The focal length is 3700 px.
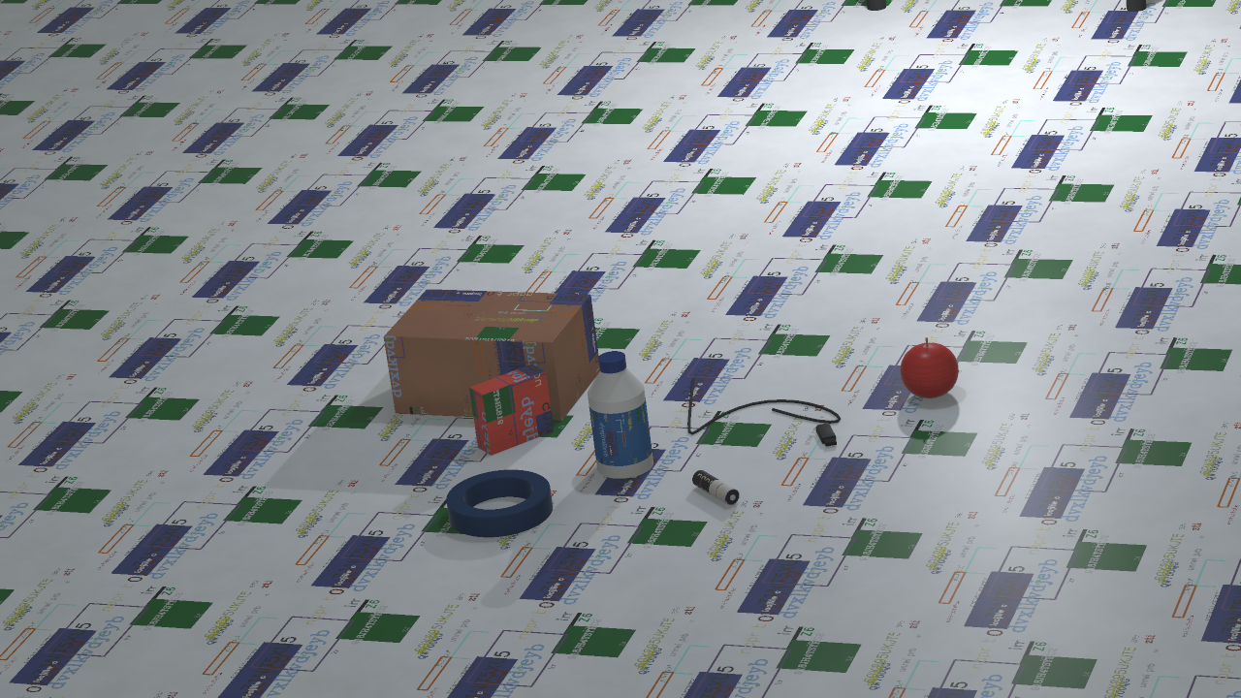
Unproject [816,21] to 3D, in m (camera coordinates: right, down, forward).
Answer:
(0.282, -0.470, 5.317)

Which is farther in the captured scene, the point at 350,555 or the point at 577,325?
the point at 577,325

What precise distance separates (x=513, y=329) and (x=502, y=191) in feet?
2.26

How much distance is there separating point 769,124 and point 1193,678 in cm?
162.2

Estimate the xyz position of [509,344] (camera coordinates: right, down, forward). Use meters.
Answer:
(-0.125, -0.005, 4.164)

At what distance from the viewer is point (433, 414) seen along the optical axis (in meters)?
4.24

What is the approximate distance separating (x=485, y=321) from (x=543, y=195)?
2.063 ft

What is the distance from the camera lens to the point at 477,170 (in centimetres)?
493.4

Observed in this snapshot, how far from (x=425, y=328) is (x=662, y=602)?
601 millimetres

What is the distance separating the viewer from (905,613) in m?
3.68

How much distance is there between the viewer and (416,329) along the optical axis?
13.853ft

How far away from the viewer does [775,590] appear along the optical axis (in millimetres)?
3757

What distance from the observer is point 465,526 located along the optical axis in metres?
3.95

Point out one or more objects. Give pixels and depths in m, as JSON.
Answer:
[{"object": "battery", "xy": [715, 488], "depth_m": 3.951}]

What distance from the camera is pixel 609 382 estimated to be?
4000mm

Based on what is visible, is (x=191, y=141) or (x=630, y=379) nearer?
(x=630, y=379)

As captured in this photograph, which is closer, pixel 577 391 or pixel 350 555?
pixel 350 555

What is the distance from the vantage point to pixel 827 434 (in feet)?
13.31
